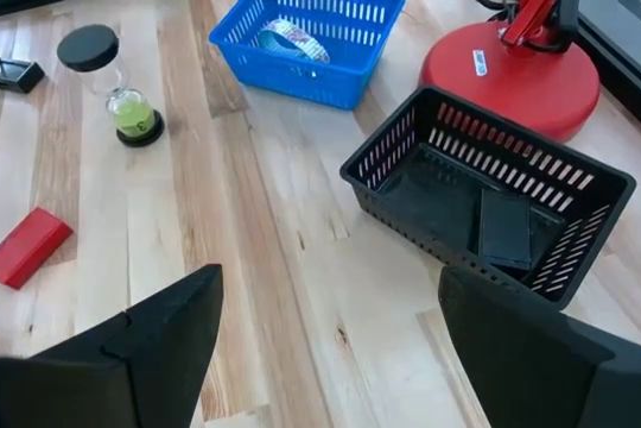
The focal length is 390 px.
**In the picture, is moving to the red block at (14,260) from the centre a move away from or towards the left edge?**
towards

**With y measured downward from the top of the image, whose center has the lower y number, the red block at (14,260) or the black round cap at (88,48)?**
the black round cap

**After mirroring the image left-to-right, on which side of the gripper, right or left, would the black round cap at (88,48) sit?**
right

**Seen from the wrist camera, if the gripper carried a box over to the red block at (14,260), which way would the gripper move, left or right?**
left

